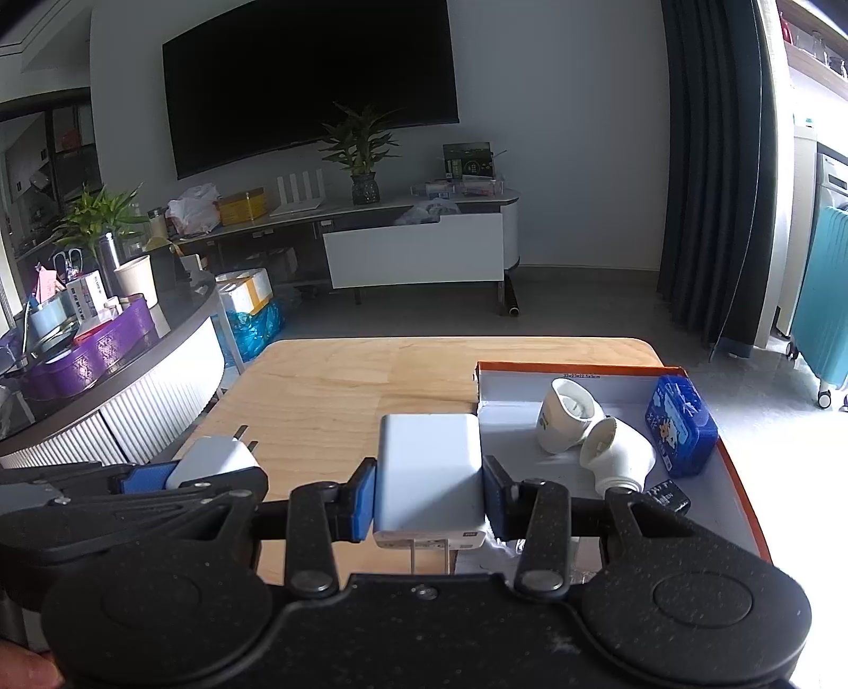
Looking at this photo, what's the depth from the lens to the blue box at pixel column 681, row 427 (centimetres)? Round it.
28
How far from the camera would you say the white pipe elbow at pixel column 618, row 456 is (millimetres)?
265
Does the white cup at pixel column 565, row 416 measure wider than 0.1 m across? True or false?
false
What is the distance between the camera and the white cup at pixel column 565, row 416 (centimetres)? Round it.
30
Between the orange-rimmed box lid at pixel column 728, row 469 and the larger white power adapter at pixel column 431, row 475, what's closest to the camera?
larger white power adapter
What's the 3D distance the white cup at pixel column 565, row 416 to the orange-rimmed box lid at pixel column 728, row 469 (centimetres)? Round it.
15
